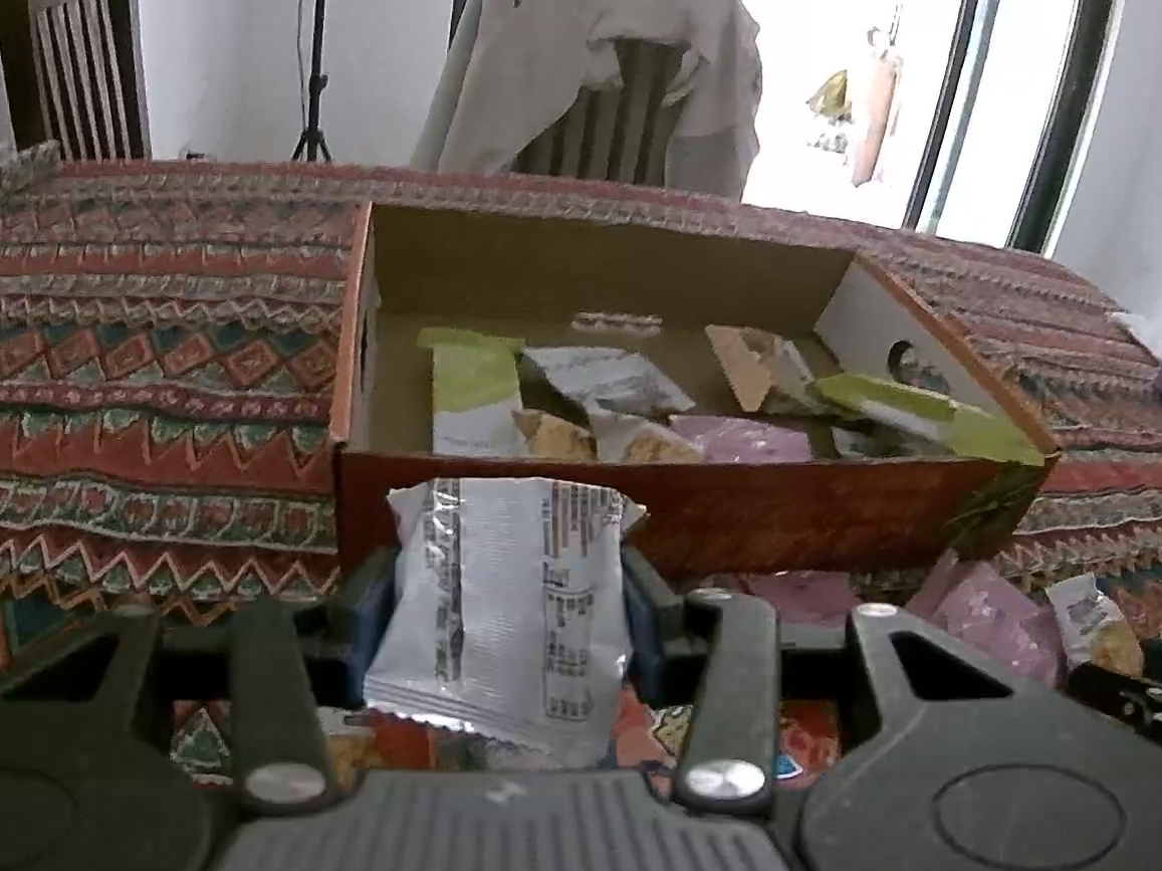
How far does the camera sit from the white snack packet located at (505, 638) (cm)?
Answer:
about 11.7 cm
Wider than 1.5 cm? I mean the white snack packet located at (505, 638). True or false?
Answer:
true
